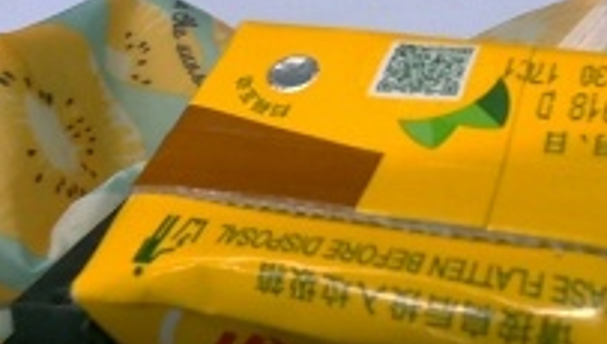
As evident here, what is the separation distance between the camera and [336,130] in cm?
6.6

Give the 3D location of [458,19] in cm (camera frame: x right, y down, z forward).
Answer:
(6.3, -6.1, 25.5)

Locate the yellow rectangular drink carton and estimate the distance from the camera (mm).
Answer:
(488, 261), 53 mm

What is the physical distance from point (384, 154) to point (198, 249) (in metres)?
0.019

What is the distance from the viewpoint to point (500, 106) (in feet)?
0.206

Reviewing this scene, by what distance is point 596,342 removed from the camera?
47 mm

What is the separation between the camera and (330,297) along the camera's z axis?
55mm

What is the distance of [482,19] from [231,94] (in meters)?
0.204

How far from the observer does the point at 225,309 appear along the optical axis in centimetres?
5.8

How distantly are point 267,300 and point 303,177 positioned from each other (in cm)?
1.2

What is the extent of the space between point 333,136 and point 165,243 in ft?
0.062

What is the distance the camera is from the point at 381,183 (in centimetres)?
6.0

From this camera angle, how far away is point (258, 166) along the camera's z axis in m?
0.065

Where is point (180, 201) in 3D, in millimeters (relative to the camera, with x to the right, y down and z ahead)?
(-11, 3, 65)

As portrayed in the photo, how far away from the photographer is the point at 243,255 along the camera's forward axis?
5.9cm
